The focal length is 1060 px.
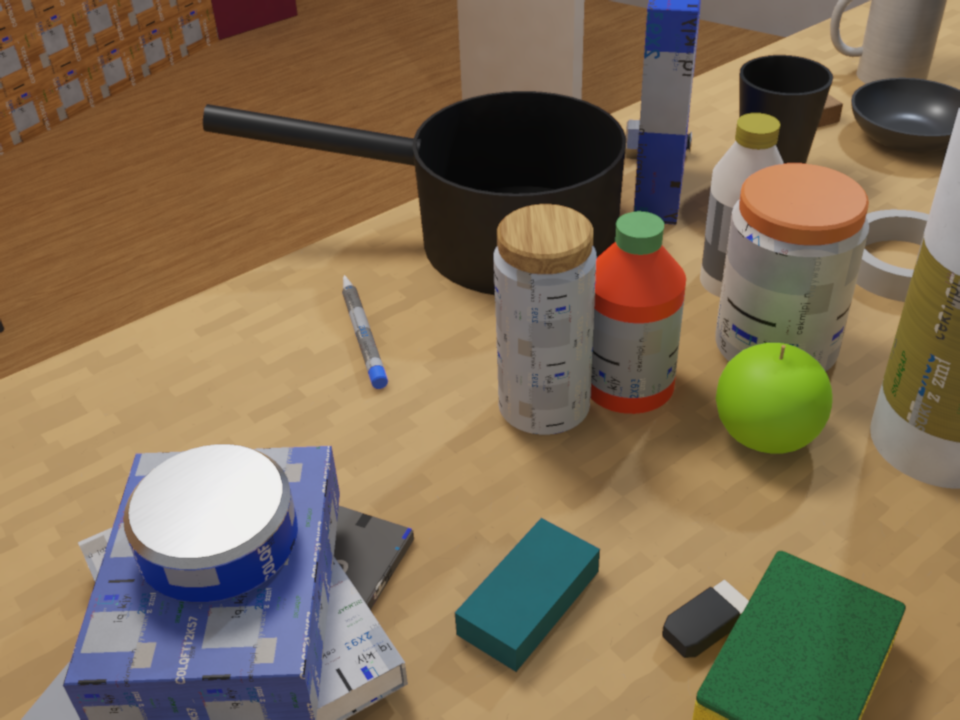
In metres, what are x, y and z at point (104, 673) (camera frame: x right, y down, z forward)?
(-0.179, 0.150, 0.508)

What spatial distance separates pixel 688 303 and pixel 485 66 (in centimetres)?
212.3

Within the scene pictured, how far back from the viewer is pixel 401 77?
3244 mm

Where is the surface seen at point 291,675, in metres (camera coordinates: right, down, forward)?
(-0.089, 0.150, 0.504)

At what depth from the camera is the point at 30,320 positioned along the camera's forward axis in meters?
2.37

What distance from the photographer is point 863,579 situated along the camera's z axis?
624 millimetres

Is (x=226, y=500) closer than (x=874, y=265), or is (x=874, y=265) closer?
(x=226, y=500)

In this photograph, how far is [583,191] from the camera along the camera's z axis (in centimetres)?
79.5

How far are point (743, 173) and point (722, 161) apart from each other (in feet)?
0.08

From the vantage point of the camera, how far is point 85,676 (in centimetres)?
50.7

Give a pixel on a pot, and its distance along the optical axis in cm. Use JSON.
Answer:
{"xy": [481, 159], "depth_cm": 94.1}

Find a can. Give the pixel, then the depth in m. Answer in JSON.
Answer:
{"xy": [211, 523], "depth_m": 0.531}

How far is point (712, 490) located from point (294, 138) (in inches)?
16.81

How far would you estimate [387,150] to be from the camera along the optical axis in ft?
2.78

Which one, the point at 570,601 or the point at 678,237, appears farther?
the point at 678,237

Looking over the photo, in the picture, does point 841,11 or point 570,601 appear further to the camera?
point 841,11

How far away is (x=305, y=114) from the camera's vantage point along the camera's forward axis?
10.108 ft

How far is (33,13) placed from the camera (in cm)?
289.7

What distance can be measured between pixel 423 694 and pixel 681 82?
20.04 inches
